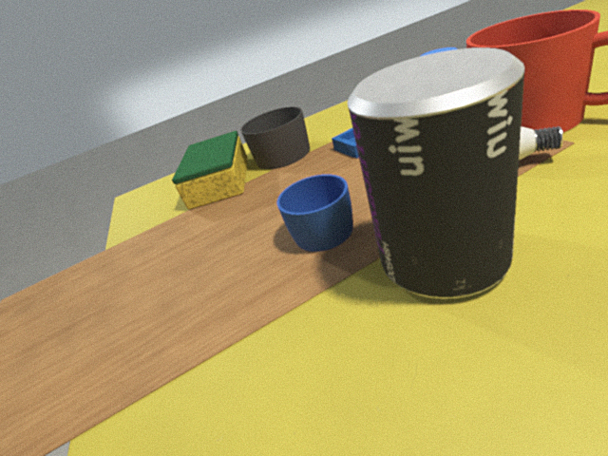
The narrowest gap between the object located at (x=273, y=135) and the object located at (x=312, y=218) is 114 mm.
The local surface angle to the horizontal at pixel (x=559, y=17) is 90 degrees.
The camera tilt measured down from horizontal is 33 degrees.
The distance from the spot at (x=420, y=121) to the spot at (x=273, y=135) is 253 mm.
